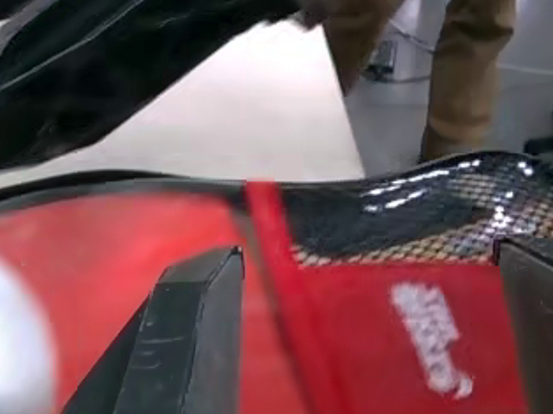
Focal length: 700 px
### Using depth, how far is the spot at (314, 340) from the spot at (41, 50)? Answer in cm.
approx 11.4 cm

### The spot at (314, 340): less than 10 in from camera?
yes

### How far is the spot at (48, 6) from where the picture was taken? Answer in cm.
About 11.5 cm from the camera.

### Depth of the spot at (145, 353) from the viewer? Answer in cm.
It's roughly 7.1 cm from the lens.

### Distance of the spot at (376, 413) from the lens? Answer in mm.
Its depth is about 178 mm.

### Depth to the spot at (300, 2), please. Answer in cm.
Roughly 13.9 cm from the viewpoint.

